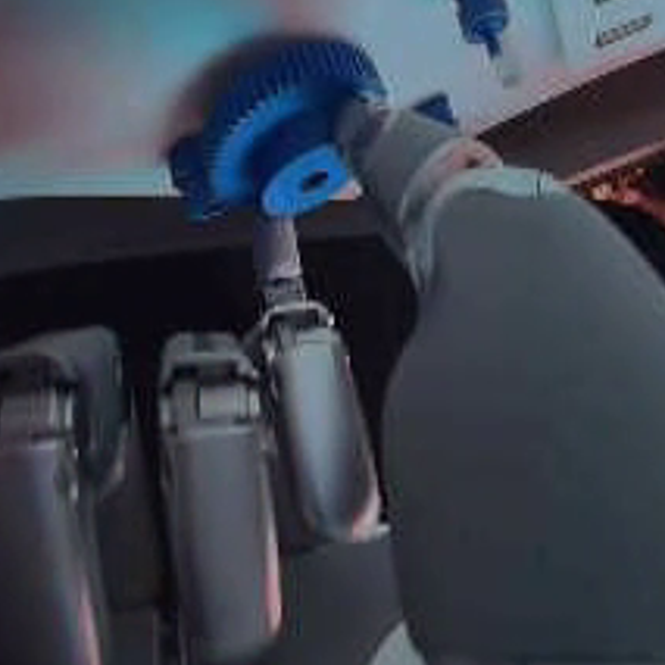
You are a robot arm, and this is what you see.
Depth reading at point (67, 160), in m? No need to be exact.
0.12

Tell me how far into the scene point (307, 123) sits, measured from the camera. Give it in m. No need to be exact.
0.12

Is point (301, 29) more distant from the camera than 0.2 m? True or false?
false

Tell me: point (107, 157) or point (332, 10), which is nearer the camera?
point (332, 10)

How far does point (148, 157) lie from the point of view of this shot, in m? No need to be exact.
0.14

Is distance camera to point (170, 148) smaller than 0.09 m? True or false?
false

